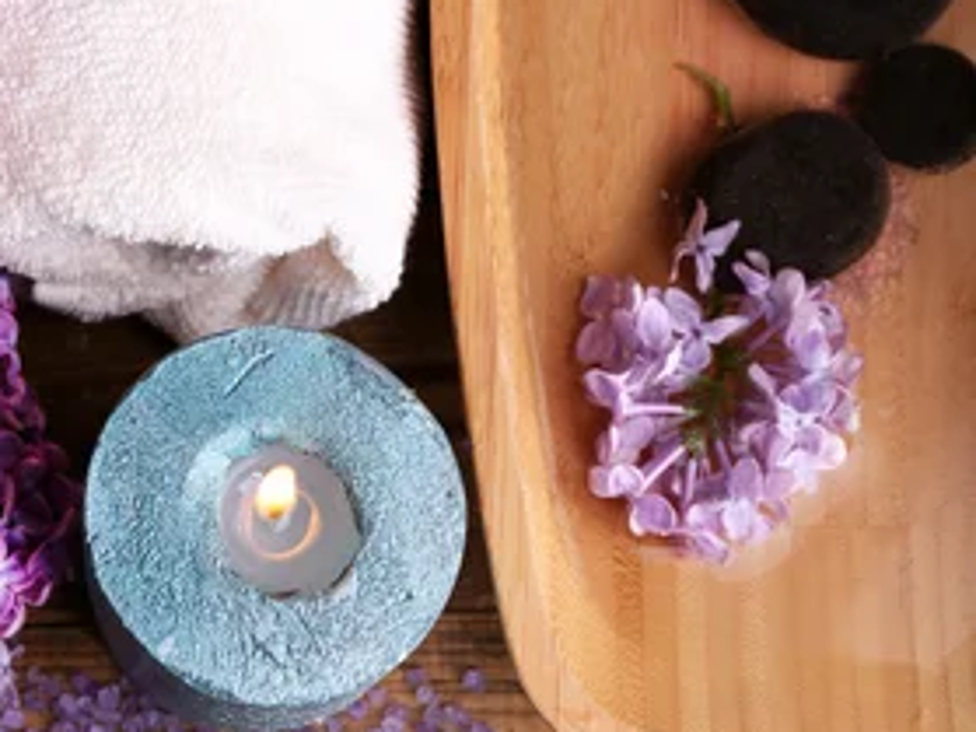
The spot at pixel (694, 481) and the blue candle holder at (183, 534) sit about 101 mm from each other.
Relative to the camera, the blue candle holder sits at a depth of 649 mm.
The spot at pixel (355, 387) has a depth from the camera of 660 mm.
As the crow flies, the spot at pixel (355, 387) to the spot at pixel (781, 75) is 114 mm.
